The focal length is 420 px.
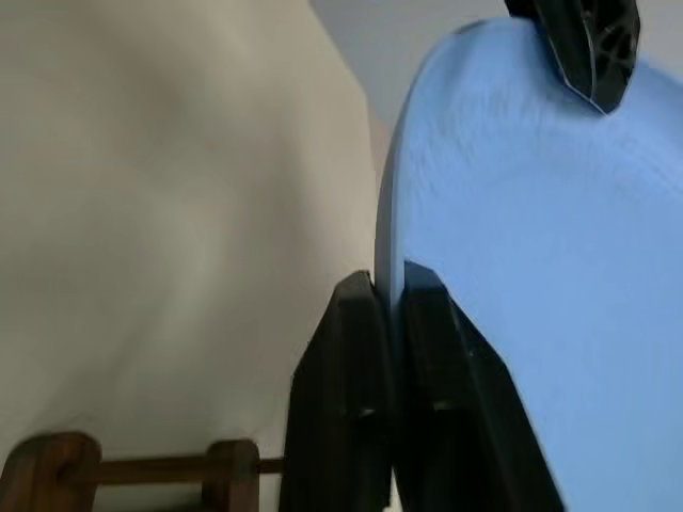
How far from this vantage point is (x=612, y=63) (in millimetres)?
144

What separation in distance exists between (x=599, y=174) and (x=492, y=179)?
5.7 cm

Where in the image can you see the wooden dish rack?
(127, 470)

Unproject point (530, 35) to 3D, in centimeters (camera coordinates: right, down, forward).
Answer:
(6.2, -7.0, 13.3)

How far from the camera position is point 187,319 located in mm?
233

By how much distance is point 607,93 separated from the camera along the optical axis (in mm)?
153

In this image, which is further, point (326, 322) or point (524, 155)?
point (524, 155)

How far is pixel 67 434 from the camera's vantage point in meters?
0.164

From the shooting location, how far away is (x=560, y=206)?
0.145 metres

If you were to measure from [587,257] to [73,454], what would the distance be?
20.0 cm

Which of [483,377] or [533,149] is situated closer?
[483,377]

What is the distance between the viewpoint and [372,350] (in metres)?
0.064

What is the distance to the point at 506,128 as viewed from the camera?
0.457 ft

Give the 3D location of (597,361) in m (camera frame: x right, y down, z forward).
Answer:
(0.078, 0.032, 0.125)

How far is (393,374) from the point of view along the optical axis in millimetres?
62

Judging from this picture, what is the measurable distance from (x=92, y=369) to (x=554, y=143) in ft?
0.683

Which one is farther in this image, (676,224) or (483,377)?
(676,224)
